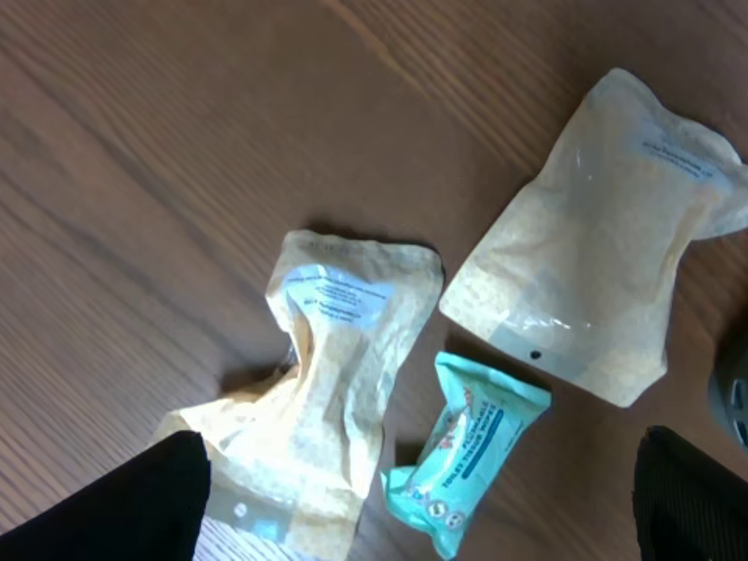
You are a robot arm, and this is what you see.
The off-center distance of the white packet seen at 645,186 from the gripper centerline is 6.5 in to the right.
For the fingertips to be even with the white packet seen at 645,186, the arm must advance 9.9 in.
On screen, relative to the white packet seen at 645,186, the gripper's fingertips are lower.
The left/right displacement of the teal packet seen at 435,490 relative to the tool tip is 1.1 in to the right.
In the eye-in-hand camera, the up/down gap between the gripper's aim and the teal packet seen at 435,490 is 7.5 in down.
